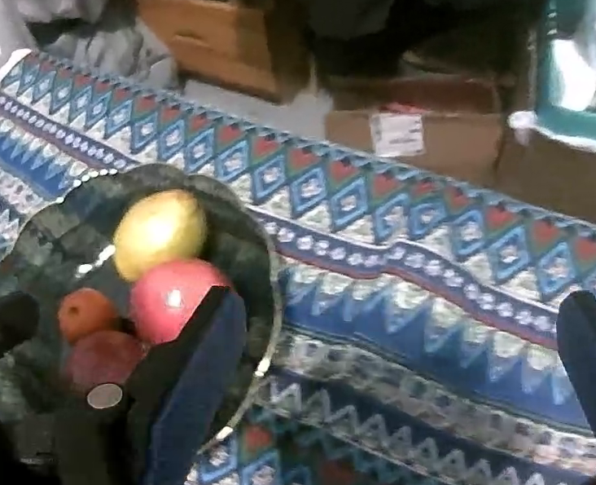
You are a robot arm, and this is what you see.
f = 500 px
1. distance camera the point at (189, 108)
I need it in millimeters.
445 millimeters
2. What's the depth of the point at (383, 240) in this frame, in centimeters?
35.1 centimeters
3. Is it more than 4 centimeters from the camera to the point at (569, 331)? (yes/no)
Yes
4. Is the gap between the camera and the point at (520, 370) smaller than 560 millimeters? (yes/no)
Yes
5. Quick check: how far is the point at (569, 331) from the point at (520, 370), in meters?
0.218 meters
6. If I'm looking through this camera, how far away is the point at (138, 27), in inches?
35.9 inches
